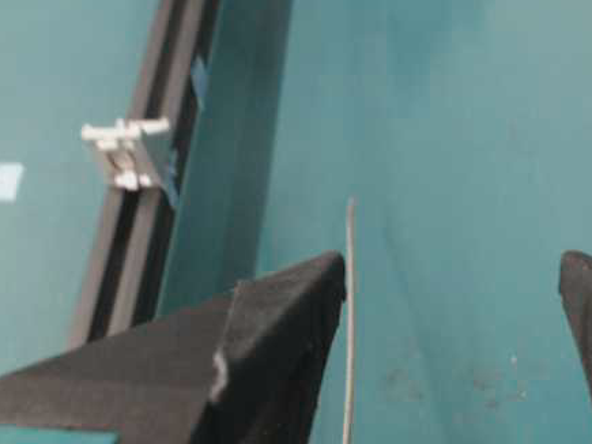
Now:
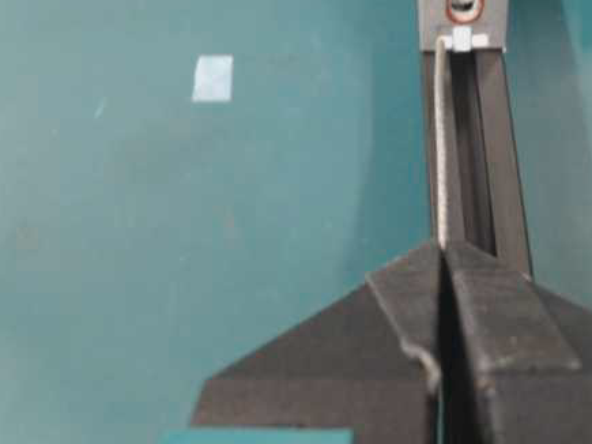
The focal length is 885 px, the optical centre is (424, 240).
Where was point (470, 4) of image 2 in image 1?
[126, 162]
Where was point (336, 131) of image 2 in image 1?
[82, 227]
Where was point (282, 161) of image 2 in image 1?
[38, 249]
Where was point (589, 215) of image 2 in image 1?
hidden
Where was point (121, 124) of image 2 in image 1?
out of view
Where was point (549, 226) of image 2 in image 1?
hidden
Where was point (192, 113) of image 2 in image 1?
out of view
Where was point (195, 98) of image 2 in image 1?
out of view
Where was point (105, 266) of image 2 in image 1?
out of view
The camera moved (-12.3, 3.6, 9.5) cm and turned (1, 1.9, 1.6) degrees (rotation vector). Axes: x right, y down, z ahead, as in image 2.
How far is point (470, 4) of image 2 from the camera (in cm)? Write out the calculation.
Match in image 1: (126, 162)
Lens distortion: small
Without the rotation = (126, 162) rotated by (-1, -1.9, -1.6) degrees = (91, 186)
Shift in x = 91 - 470 = -379 px
Pixels from centre = 91 - 424 = -333 px
Depth = (focal length * move right - pixels from centre * move ahead) / shift = (885 * (-12.3) - (-333) * 9.5) / (-379) = (-10885.5 - (-3163.5)) / (-379) = -7722 / (-379) = 20.4 cm
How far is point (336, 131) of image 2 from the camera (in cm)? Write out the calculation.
Match in image 1: (82, 227)
Lens distortion: small
Without the rotation = (82, 227) rotated by (-1, -1.9, -1.6) degrees = (48, 252)
Shift in x = 48 - 336 = -288 px
Pixels from centre = 48 - 424 = -376 px
Depth = (focal length * move right - pixels from centre * move ahead) / shift = (885 * (-12.3) - (-376) * 9.5) / (-288) = (-10885.5 - (-3572)) / (-288) = -7313.5 / (-288) = 25.4 cm
